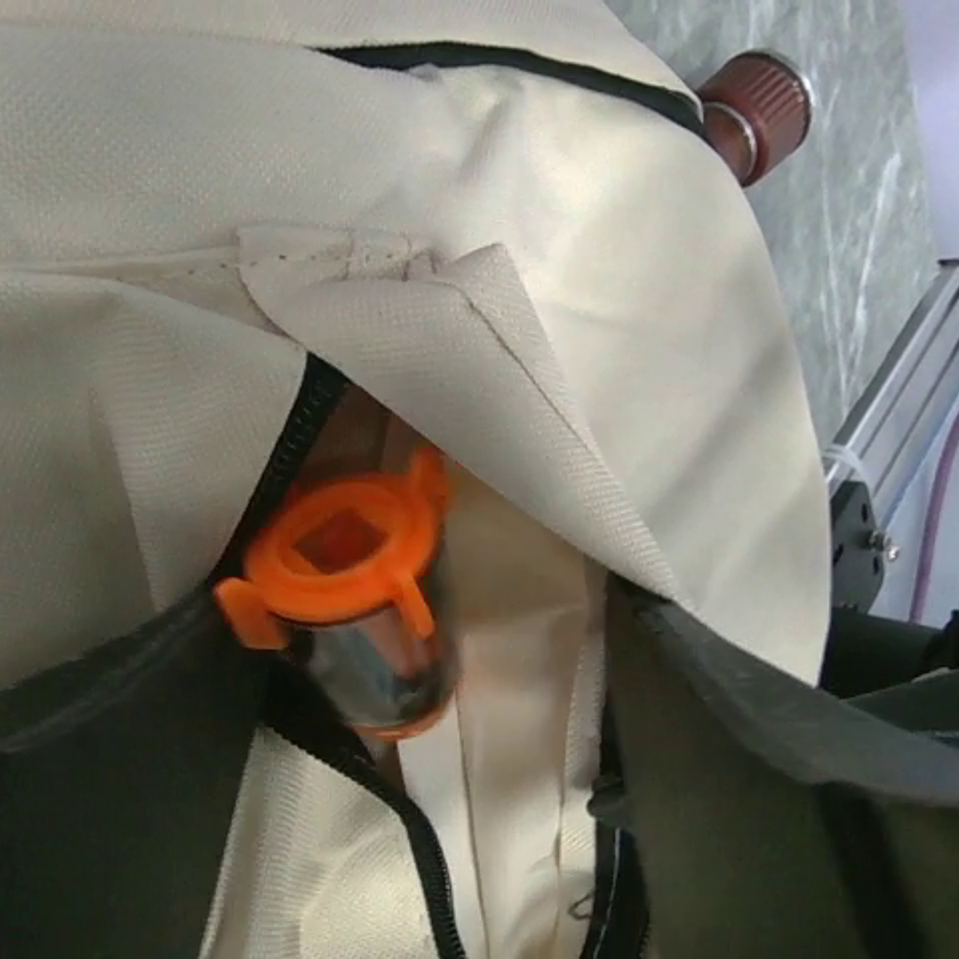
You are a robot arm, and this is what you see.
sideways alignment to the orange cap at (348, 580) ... 1 cm left
